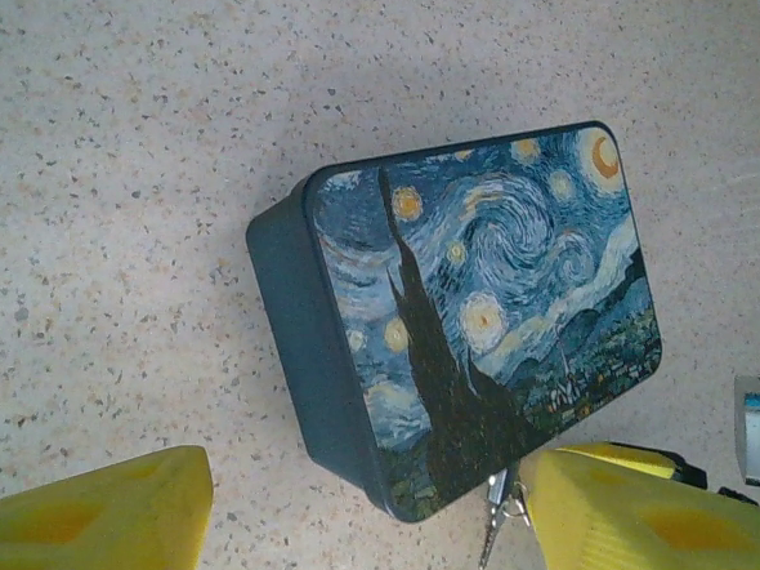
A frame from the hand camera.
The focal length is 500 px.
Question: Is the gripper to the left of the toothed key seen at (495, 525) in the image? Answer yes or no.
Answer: Yes

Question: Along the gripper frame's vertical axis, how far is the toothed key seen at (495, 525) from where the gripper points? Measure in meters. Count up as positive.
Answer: -0.18

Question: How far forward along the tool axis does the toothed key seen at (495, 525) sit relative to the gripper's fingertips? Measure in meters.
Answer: 0.13

